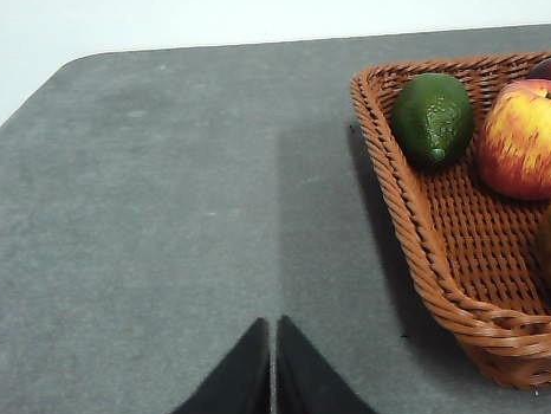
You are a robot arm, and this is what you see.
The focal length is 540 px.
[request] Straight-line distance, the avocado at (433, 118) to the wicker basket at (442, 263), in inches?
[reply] 6.2
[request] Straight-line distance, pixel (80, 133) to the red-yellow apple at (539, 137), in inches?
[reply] 15.1
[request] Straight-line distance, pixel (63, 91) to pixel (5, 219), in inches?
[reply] 10.4
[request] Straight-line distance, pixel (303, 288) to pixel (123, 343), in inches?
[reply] 4.0
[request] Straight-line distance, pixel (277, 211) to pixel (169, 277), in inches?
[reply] 3.6
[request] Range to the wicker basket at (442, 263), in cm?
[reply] 22.4
